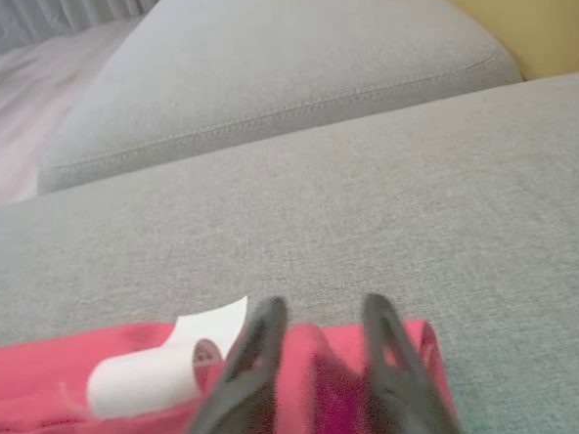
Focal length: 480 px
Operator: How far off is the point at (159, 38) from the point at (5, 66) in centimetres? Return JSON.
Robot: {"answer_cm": 274.5}
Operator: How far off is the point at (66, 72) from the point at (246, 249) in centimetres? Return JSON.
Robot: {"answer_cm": 257.2}
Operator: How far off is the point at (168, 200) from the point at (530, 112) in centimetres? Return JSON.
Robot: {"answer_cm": 22.2}
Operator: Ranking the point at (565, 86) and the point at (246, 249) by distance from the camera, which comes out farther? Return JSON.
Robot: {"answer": "point at (565, 86)"}
